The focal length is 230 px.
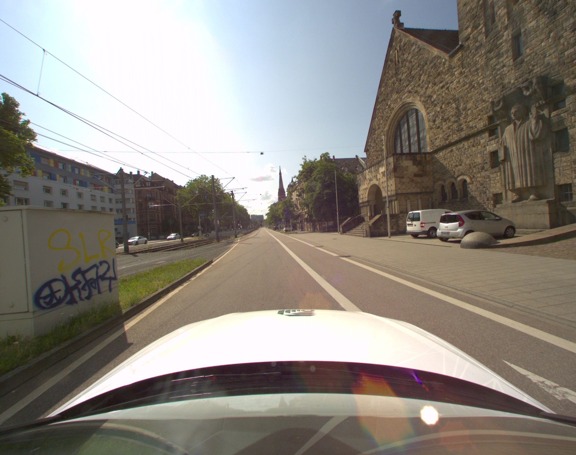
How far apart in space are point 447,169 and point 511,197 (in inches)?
207

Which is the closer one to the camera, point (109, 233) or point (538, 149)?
point (109, 233)

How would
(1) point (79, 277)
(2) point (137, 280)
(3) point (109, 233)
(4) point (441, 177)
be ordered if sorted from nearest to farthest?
(1) point (79, 277) < (3) point (109, 233) < (2) point (137, 280) < (4) point (441, 177)

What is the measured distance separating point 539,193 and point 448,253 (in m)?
8.43

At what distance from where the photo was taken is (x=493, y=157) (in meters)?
14.2

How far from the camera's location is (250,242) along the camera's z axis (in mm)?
21366

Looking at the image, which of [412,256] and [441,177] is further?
[441,177]

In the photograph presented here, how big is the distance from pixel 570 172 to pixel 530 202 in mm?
1897

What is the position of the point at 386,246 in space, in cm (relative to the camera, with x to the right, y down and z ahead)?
(552, 104, 1248)

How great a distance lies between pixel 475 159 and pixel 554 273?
13.5m

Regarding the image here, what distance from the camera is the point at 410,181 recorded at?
19.0m

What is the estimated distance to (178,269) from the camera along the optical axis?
8295mm

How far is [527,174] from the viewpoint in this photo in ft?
39.4

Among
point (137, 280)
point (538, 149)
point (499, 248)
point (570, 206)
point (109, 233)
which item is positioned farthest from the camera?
point (538, 149)

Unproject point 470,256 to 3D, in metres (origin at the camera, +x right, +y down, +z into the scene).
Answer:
(6.49, 1.01, 7.85)

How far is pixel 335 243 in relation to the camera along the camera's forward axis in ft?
54.1

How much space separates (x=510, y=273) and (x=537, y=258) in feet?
7.60

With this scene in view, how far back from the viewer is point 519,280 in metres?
4.95

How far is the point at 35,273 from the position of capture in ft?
10.4

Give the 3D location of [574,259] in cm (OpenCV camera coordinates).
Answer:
(808, 89, 616)

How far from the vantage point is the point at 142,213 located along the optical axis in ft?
221

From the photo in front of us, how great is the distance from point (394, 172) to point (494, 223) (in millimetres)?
9136
